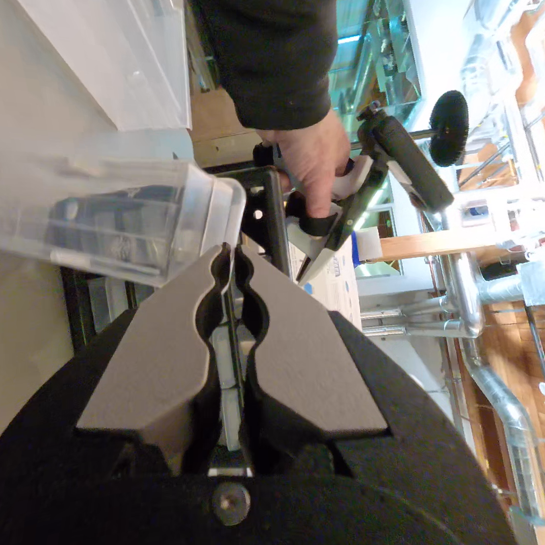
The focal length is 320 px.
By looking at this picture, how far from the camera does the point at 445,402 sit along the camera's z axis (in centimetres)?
459.6

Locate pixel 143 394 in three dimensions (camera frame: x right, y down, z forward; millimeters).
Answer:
(-28, 27, 66)

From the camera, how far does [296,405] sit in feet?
0.225

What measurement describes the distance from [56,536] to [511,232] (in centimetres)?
320.6

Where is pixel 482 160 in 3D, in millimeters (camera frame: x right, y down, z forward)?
(2321, -1258, 4055)

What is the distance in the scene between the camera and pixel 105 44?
32.1 centimetres

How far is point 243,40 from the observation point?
8.72 inches

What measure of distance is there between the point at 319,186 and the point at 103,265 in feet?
0.726

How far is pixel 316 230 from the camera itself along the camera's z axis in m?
0.348

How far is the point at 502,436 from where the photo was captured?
376.4 cm

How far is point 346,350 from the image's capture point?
0.277 feet

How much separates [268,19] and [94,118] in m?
0.282

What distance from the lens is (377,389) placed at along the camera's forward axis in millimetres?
75

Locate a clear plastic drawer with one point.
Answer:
(115,223)

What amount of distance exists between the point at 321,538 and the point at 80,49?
17.51 inches
